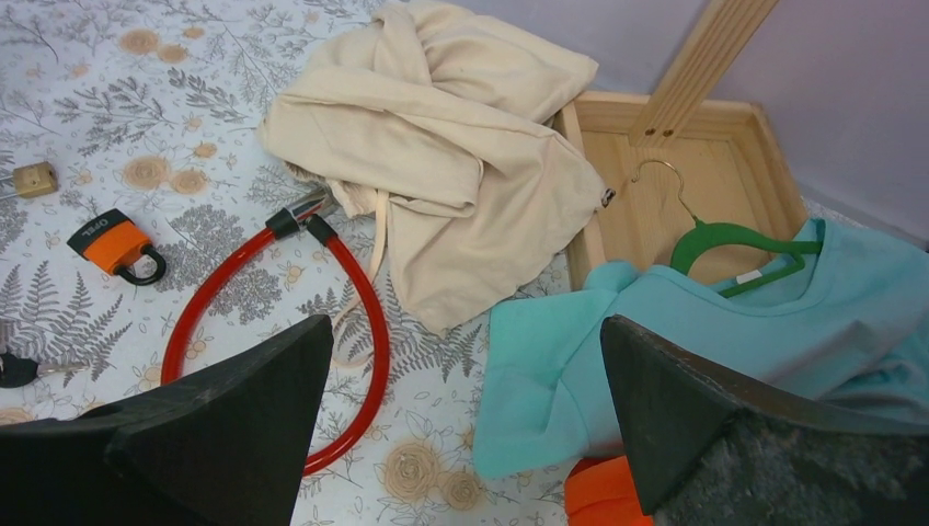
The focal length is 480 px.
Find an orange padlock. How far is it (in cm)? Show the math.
Location: (111, 241)
Edges: (89, 223), (153, 283)
Size in pixels = √((153 − 89)² + (283 − 223)²) = 88 px
Real size ≈ 7.2 cm
Depth = focal length × real size ÷ size in pixels = 480 × 7.2 ÷ 88 = 39.3 cm
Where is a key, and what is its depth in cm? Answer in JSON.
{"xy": [21, 369], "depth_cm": 34.5}
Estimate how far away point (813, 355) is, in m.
0.357
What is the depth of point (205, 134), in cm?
47.0
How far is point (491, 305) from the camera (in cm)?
40.9
